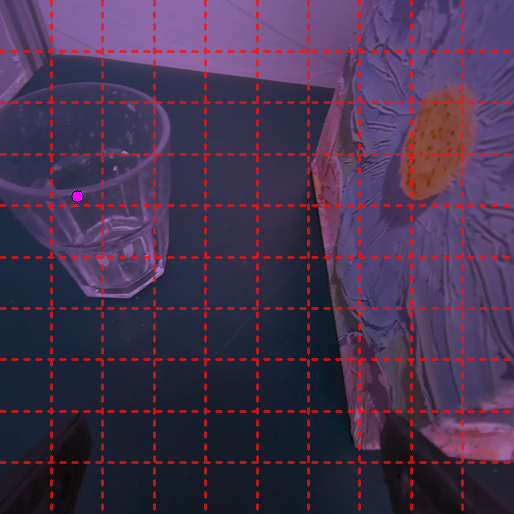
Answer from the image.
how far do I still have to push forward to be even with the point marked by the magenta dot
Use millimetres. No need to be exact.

For the fingertips to be even with the point marked by the magenta dot, the arm must advance 60 mm.

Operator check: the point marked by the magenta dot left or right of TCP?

From the hand's current position, the point marked by the magenta dot is to the left.

